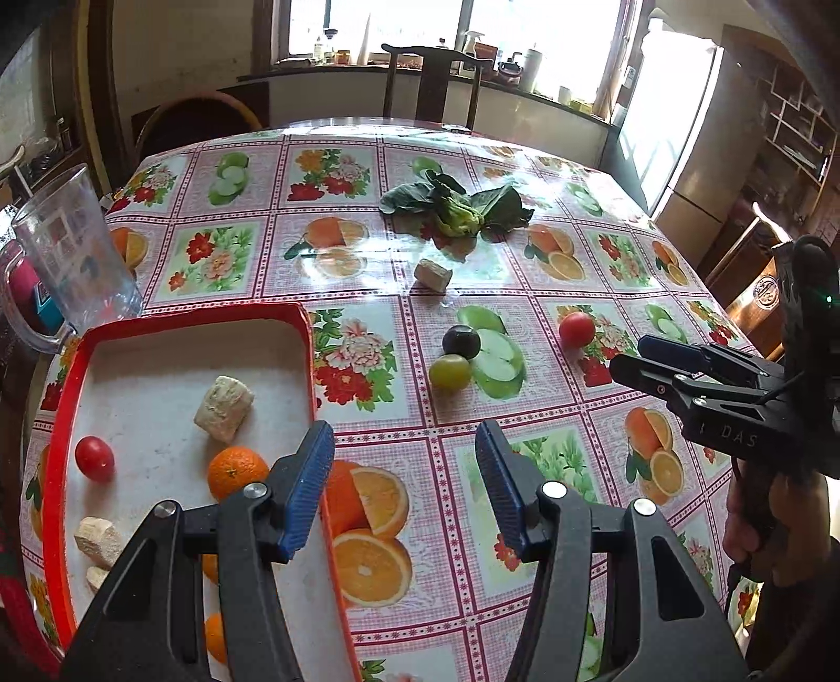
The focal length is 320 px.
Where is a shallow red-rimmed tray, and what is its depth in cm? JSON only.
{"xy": [138, 377], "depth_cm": 18.3}
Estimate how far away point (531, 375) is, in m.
0.236
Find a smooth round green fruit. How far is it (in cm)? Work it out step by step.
Position in the image: (450, 372)
Edge pixels: (428, 373), (471, 373)
Apparent size = 471 - 428 = 43 px
True size ≈ 2.8 cm
Distance from the camera = focal length * true size / apparent size = 320 * 2.8 / 43 = 20.8 cm
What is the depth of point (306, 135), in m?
0.349
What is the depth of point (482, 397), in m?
0.220
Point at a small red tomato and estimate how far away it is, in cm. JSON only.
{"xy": [578, 325], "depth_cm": 24.3}
